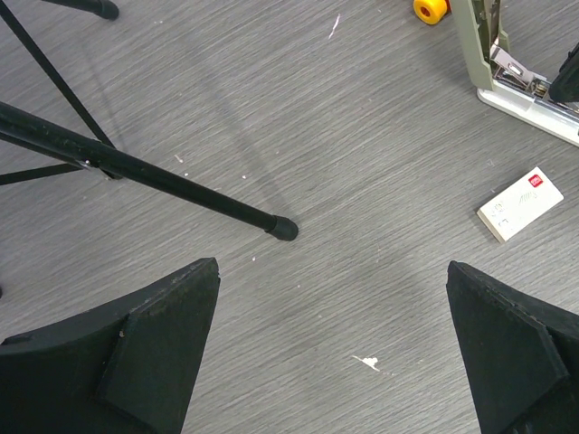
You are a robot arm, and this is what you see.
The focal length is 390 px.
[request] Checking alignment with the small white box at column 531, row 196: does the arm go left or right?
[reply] right
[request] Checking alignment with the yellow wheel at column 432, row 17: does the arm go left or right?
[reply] right
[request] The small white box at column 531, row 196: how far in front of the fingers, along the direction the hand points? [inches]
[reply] 4.6 inches
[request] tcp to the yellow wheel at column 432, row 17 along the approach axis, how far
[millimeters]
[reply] 259 millimeters
